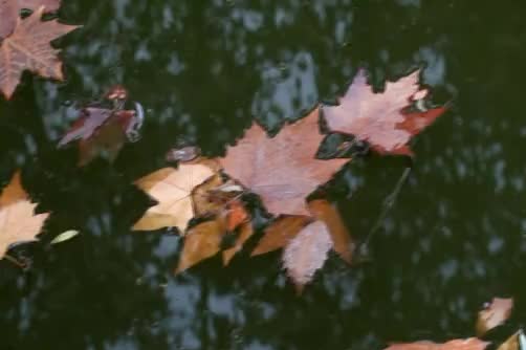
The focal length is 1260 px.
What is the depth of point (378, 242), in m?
1.612
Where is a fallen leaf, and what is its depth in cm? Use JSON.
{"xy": [282, 165], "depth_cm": 157.0}
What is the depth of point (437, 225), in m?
1.621
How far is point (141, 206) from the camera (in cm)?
165.4
